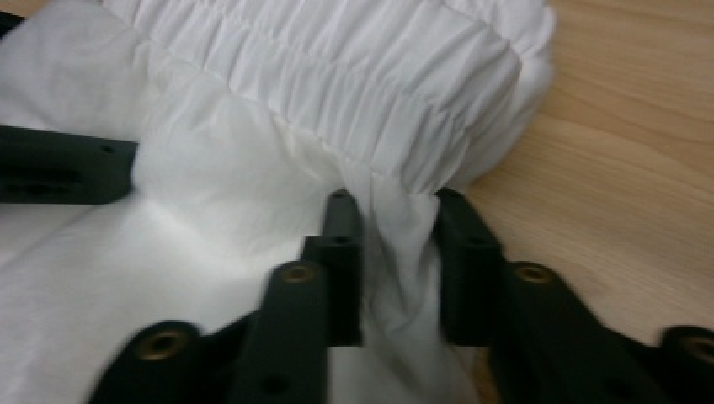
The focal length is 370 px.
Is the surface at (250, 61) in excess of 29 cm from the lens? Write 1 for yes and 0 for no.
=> 0
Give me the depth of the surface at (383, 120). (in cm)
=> 9.5
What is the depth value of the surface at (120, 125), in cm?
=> 13.0
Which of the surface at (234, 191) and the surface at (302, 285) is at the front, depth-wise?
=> surface at (302, 285)
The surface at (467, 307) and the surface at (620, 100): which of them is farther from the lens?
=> surface at (620, 100)
